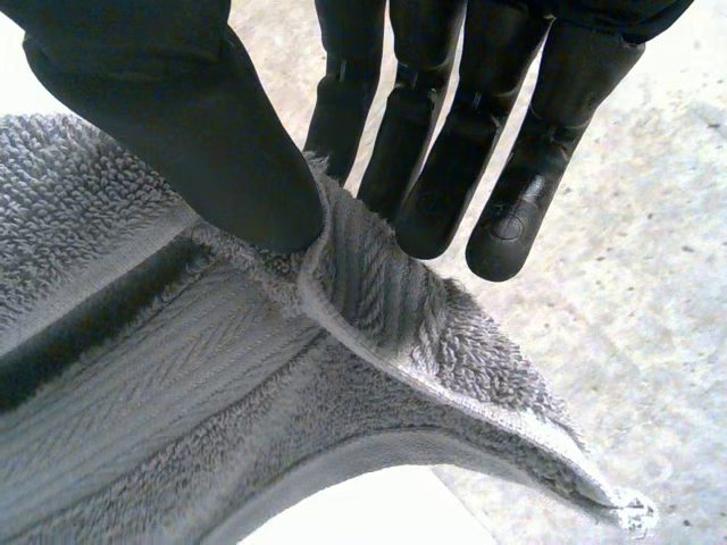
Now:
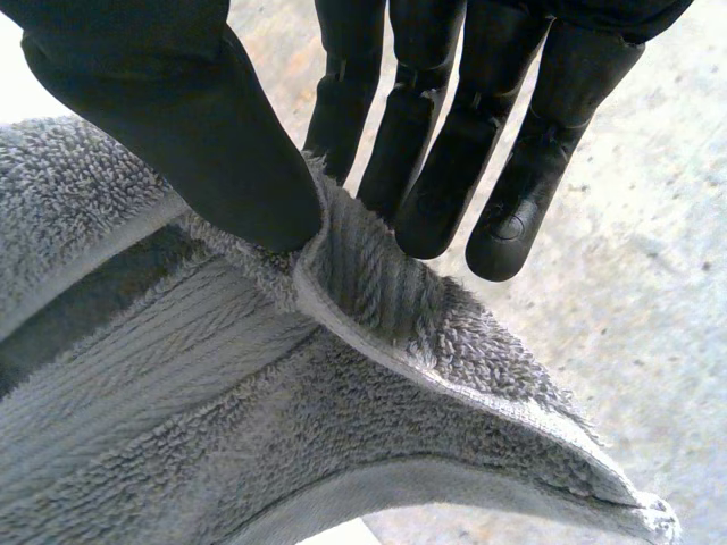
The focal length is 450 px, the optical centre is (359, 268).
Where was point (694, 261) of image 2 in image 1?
out of view
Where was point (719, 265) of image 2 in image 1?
out of view
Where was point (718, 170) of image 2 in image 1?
out of view
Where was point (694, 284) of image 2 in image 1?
out of view
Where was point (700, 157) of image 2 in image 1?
out of view
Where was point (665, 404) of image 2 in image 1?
[715, 293]
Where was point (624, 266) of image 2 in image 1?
[678, 141]
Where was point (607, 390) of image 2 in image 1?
[650, 279]
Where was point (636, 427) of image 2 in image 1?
[680, 318]
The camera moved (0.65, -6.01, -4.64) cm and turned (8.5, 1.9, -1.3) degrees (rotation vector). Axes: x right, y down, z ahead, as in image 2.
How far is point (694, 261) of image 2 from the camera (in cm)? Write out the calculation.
Match in image 1: out of view, so can't triangulate
Depth ~ 58.5 cm
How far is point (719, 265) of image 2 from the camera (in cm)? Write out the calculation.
Match in image 1: out of view, so can't triangulate
Depth ~ 57.6 cm
